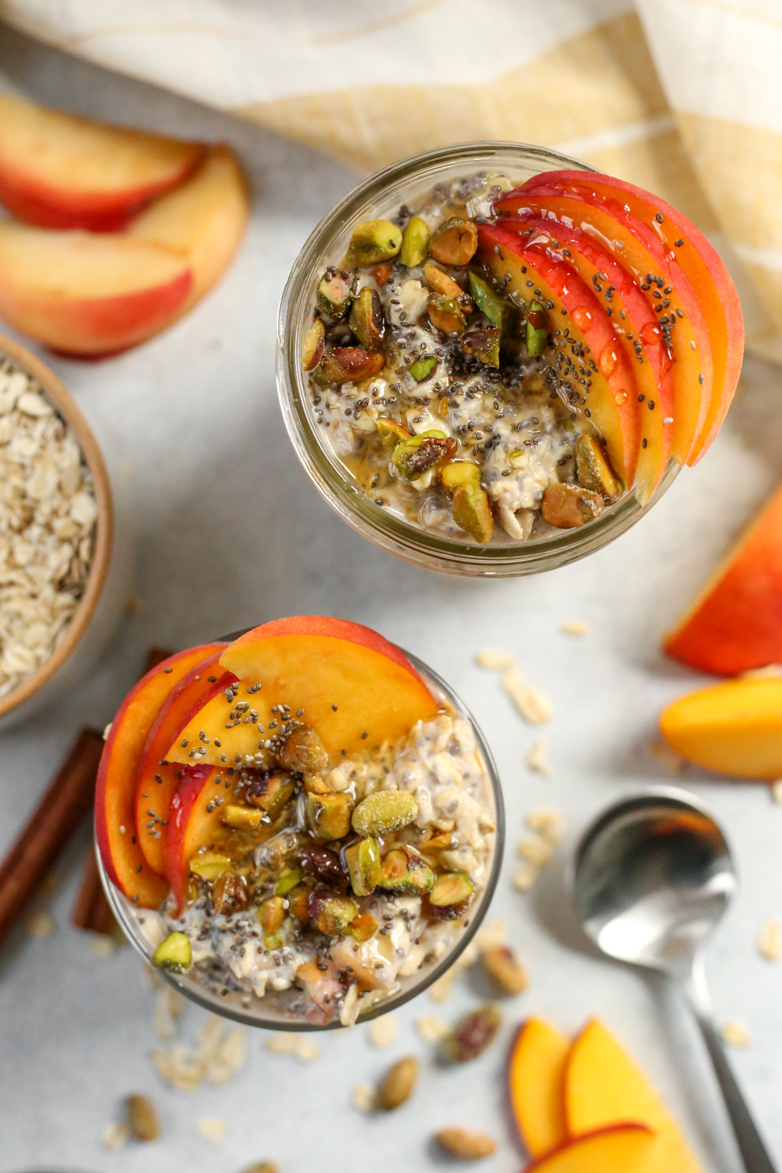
At what distance from the camera does the glass mason jar at (x=302, y=406) appear? [mm] A rough figure will do. Leave out the unit.
308

How wide is the glass mason jar at (x=302, y=406), so I know how far to open the claw? [mm] A rough figure will do. Leave out the unit.
84

